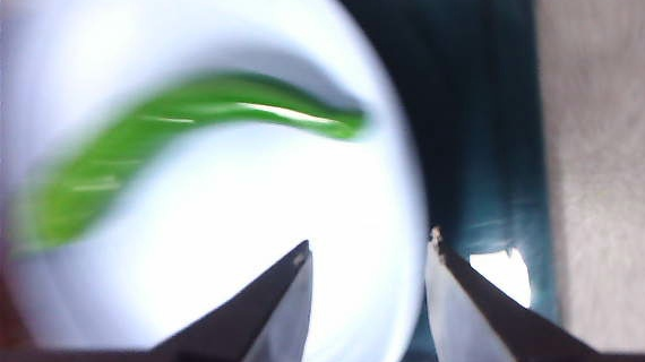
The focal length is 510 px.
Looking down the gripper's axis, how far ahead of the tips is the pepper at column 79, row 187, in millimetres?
79 mm

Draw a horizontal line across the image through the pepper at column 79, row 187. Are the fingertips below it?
yes

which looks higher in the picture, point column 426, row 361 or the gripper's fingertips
the gripper's fingertips

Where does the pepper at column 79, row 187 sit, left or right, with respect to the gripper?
left

